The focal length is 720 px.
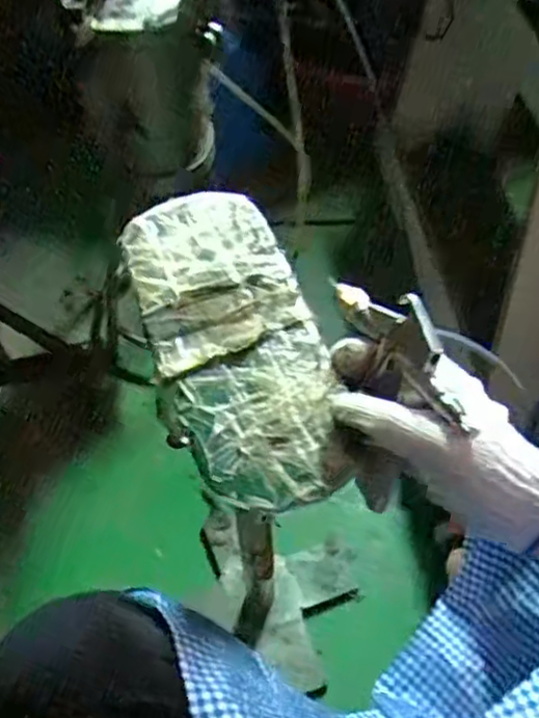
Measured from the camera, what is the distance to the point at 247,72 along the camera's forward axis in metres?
1.17

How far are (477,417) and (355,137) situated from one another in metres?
0.93

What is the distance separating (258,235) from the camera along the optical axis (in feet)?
1.63

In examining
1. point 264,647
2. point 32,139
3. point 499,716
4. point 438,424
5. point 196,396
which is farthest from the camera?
point 32,139

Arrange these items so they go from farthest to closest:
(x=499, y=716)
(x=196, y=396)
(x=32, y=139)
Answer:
(x=32, y=139) > (x=499, y=716) > (x=196, y=396)

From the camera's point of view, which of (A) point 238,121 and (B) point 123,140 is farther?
(A) point 238,121

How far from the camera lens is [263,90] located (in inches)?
47.51

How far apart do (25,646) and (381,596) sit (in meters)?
0.62

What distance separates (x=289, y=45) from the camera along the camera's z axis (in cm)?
104.2

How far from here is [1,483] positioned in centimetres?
103.2

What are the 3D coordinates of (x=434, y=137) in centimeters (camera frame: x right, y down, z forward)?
(27.7, -37.1, 121.6)

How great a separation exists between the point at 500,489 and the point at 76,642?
1.098ft

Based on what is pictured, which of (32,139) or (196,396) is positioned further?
(32,139)

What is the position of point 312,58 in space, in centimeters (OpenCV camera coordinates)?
(6.3, -44.6, 107.7)

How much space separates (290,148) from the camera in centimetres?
124.9

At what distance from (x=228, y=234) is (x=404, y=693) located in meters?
0.49

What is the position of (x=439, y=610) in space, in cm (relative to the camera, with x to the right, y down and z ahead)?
(17.7, 26.2, 75.0)

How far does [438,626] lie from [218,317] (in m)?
0.46

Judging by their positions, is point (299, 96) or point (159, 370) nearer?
point (159, 370)

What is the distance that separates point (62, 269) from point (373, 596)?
82.2 centimetres

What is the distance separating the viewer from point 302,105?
1.15m

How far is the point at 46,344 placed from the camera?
3.657ft

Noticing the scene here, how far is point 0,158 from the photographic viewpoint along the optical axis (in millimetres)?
1195
